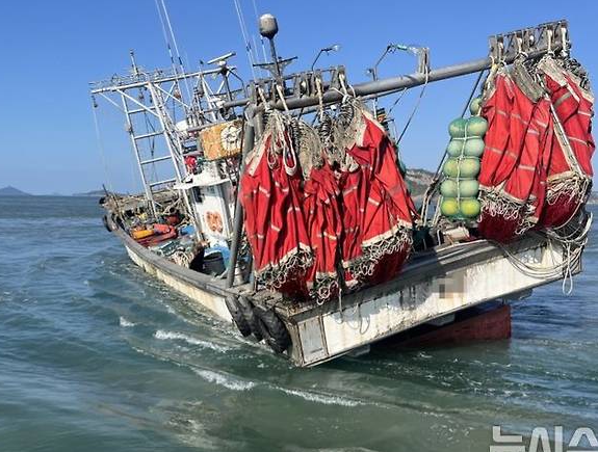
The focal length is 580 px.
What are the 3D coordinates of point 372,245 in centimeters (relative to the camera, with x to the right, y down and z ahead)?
(88, 24, 686)

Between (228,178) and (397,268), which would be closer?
(397,268)

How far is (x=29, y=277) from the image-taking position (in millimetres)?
19247

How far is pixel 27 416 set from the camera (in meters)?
7.03

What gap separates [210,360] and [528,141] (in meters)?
5.82

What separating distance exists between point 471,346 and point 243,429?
4585 millimetres

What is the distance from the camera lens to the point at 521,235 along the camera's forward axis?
8.29m

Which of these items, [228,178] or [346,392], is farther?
[228,178]

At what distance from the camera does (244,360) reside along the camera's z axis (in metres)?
9.21

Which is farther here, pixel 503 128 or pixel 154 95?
pixel 154 95

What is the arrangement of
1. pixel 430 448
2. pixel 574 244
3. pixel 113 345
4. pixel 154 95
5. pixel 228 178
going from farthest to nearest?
pixel 154 95 > pixel 228 178 > pixel 113 345 > pixel 574 244 > pixel 430 448

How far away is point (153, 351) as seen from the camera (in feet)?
32.8

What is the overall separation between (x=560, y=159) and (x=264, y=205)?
13.4ft

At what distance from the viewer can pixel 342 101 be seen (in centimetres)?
730

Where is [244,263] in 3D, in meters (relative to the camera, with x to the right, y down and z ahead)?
(-0.92, 0.64, 9.87)

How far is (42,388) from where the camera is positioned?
8.19 m

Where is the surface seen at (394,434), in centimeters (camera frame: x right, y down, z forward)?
(105, 228, 627)

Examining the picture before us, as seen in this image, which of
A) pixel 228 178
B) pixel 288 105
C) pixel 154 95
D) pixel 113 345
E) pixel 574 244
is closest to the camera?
pixel 288 105

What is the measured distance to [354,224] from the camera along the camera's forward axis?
22.6 feet

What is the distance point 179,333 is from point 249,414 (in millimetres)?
4526

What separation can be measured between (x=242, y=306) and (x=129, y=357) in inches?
108

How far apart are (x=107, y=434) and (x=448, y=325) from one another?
5.50 m

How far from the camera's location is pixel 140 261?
18.6 metres
